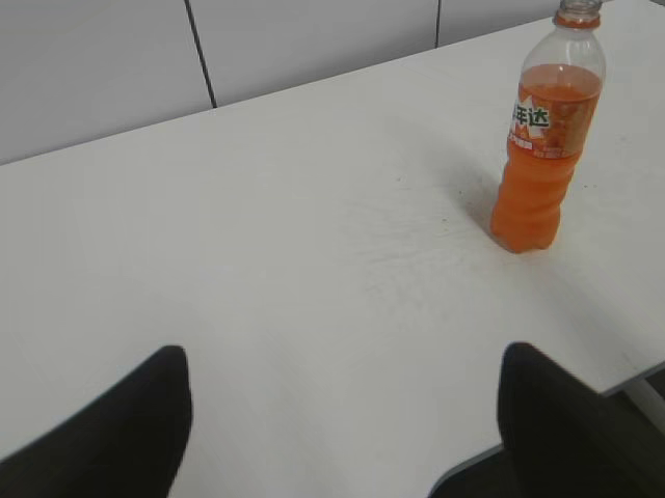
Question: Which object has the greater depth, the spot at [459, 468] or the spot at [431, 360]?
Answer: the spot at [431, 360]

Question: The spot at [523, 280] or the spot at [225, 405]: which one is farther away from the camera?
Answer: the spot at [523, 280]

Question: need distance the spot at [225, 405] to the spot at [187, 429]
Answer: 29.3 centimetres

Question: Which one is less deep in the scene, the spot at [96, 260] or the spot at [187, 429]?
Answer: the spot at [187, 429]

